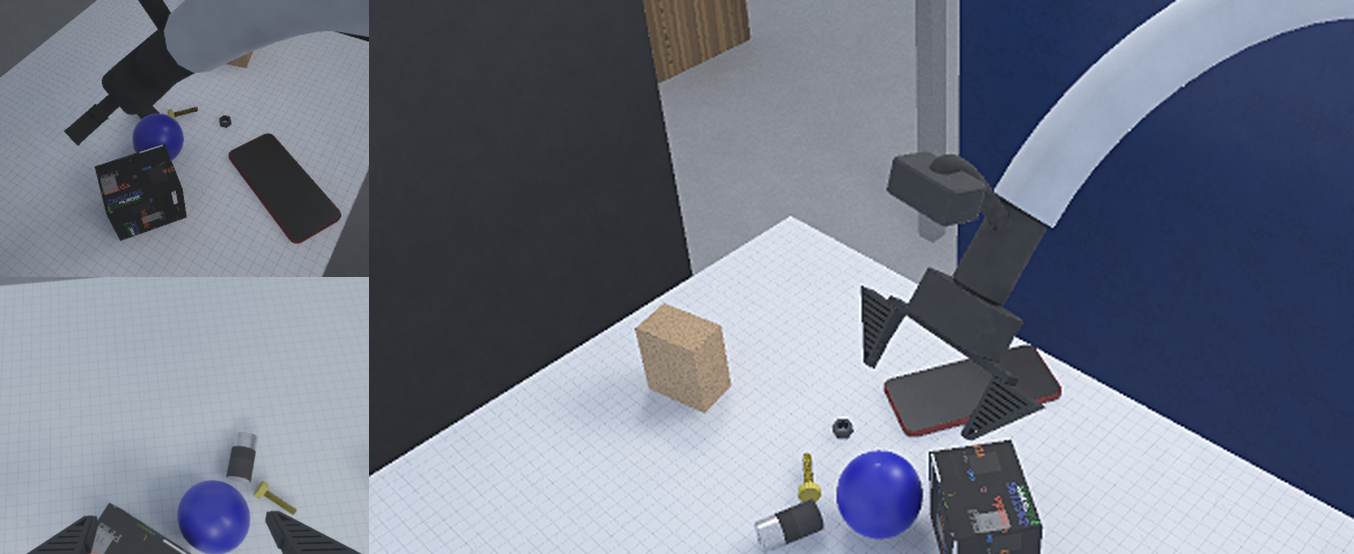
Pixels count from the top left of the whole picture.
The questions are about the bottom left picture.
To line the gripper up with the battery, it needs to move 7.5cm right.
The approach-axis offset between the TCP and the bolt is 12.5cm.
Going by the hand-eye camera, the hand must shift toward the box seen at x=131, y=550 down.
Along the tool axis, the box seen at x=131, y=550 sits beyond the tool tip by 5.0cm.
To line up with the ball, the gripper must shift right.
In camera coordinates, the battery has a depth of 30.8cm.
The fingertips would draw even with the ball after a forward move of 7.1cm.
To reach the box seen at x=131, y=550, the hand has to go left.
